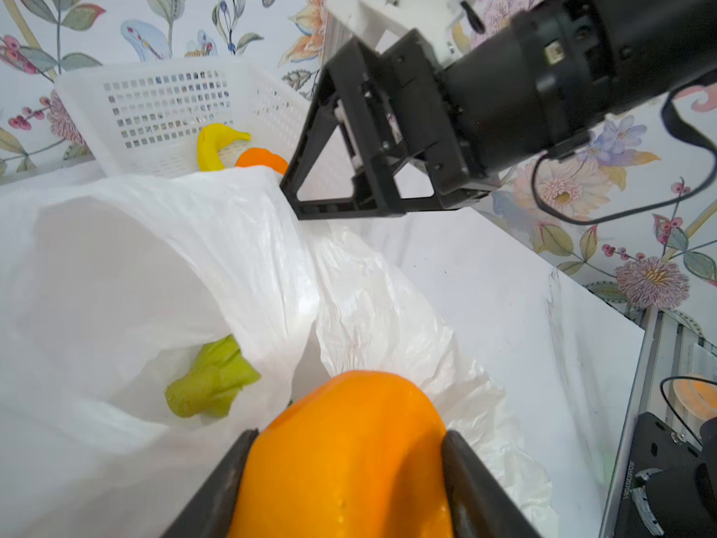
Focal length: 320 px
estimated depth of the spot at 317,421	8.3cm
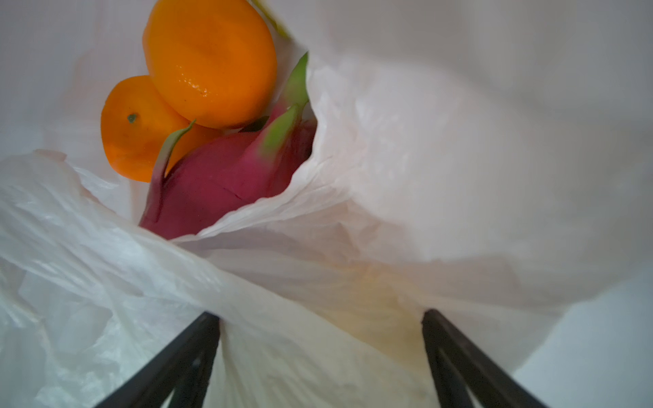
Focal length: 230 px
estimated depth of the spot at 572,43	13.2cm
